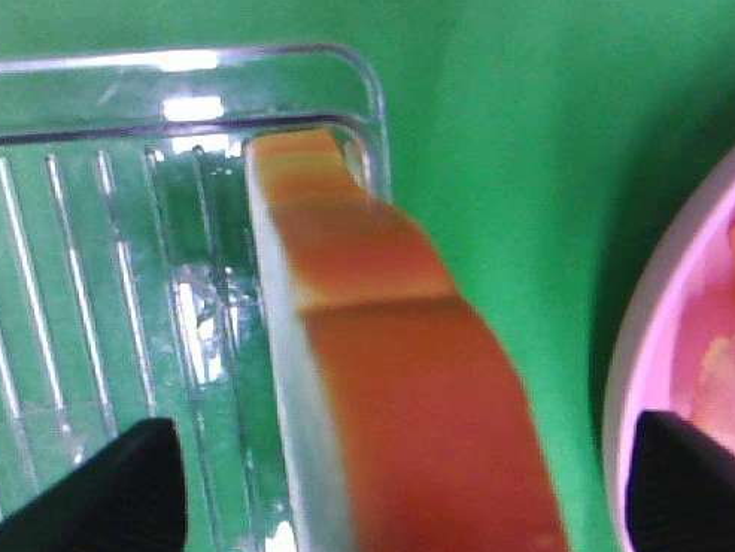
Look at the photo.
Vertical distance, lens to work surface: 183 mm
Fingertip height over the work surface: 77 mm
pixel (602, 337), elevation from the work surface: 0 mm
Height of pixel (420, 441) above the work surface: 126 mm
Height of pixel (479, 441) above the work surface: 126 mm
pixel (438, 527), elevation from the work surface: 130 mm
